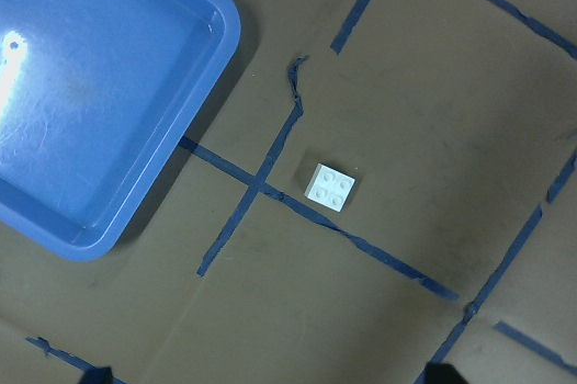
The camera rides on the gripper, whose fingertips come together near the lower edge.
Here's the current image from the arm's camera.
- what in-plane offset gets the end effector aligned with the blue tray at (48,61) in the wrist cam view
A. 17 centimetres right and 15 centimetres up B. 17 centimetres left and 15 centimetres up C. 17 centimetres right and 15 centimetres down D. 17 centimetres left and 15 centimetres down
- B
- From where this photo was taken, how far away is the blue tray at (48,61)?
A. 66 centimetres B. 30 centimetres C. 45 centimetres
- C
